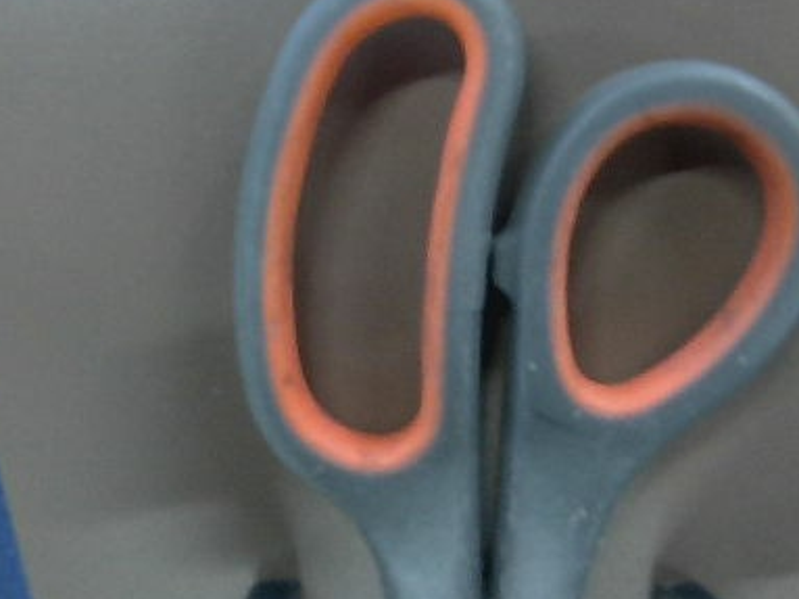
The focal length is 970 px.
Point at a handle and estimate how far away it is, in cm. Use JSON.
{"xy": [407, 483], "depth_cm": 13.3}
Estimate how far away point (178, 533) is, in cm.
14.6
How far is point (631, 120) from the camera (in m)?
0.127
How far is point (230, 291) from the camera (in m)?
0.142
